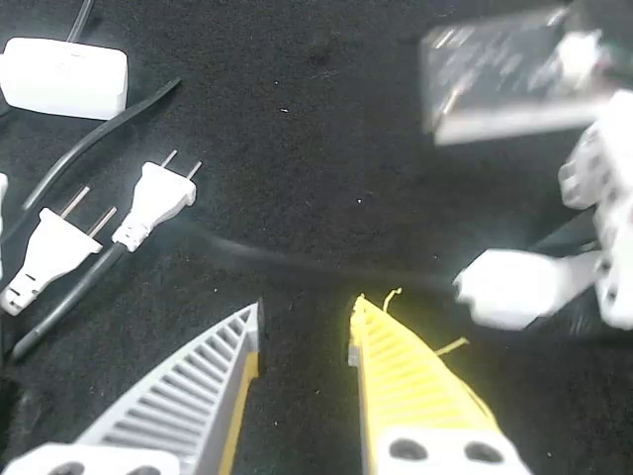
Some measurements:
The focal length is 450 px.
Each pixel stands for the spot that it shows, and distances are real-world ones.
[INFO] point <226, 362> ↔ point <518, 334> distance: 163mm
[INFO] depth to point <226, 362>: 103mm
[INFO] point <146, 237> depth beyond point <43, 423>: 38mm
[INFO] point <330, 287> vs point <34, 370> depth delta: 40mm
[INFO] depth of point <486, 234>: 237mm
